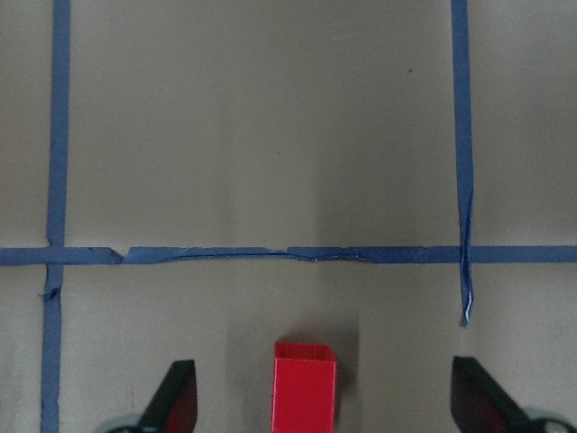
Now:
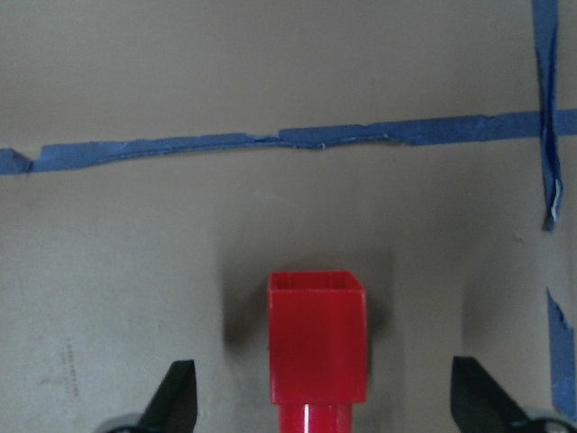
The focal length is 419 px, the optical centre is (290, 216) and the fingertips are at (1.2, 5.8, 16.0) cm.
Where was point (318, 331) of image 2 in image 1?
[304, 388]
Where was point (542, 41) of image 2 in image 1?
[462, 201]
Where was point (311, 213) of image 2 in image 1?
[305, 303]
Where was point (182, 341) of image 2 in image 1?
[210, 387]
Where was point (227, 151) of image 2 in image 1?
[252, 258]
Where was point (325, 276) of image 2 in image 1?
[311, 348]
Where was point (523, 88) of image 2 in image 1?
[449, 231]
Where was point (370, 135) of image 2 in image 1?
[347, 255]
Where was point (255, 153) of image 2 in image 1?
[270, 261]
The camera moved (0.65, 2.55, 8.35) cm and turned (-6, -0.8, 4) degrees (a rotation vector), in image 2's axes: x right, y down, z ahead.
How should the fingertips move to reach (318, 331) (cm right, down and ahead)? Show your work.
Same point in image 1: (304, 388)
Lens distortion: small
With the camera's turn undone = (304, 388) rotated by (6, 0.8, -4) degrees = (319, 337)
Shift in y = 337 − 331 = 6 px, too small to triangulate
Estimated depth ≈ 13.2 cm
Right of the camera = (x − centre x) × depth / focal length = (318 − 290) × 13.2 / 419 = 0.9 cm
Down from the camera = (y − centre y) × depth / focal length = (331 − 216) × 13.2 / 419 = 3.6 cm
Offset = (right, down, depth) − fingertips = (0.9, 3.6, 13.2) − (1.2, 5.8, 16.0) = (-0.3, -2.2, -2.8) cm
Between the fingers? no
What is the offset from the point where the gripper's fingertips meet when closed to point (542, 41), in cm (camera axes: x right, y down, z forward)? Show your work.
Same point in image 1: (462, 201)
Lens distortion: small
With the camera's turn undone = (462, 201) rotated by (6, 0.8, -4) degrees = (468, 144)
Shift in y = 144 − 41 = 103 px
Pixels from centre = 144 − 216 = -72 px
Depth = (focal length × move down − pixels from centre × move ahead) / shift = (419 × 2.55 − (-72) × 8.35) / 103 = (1068.45 − (-601.2)) / 103 = 1669.65 / 103 = 16.2 cm
Right of the camera = (x − centre x) × depth / focal length = (542 − 290) × 16.2 / 419 = 9.7 cm
Down from the camera = (y − centre y) × depth / focal length = (41 − 216) × 16.2 / 419 = -6.8 cm
Offset = (right, down, depth) − fingertips = (9.7, -6.8, 16.2) − (1.2, 5.8, 16.0) = (8.5, -12.6, 0.2) cm
Between the fingers? no
